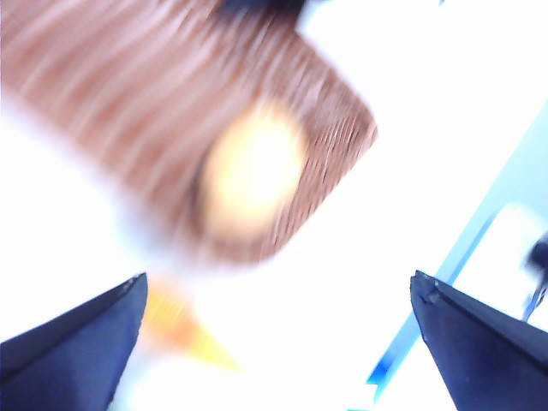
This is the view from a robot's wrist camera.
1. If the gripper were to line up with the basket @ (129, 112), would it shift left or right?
left
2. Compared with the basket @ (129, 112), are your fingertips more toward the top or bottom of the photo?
bottom
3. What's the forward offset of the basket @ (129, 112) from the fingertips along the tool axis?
about 0.197 meters
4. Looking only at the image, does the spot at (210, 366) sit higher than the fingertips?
no
